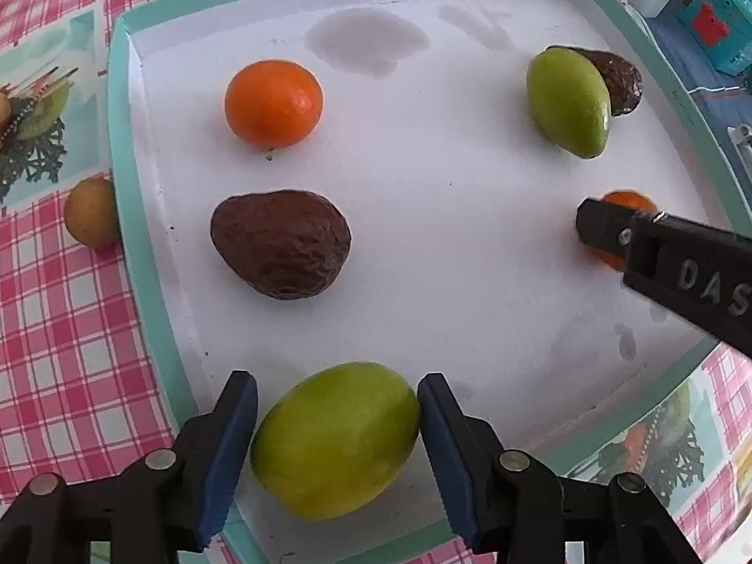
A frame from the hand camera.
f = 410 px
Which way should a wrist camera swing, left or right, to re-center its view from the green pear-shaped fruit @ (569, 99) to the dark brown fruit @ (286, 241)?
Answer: left
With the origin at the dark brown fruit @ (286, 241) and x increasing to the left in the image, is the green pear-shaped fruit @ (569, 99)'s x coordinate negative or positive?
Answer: negative
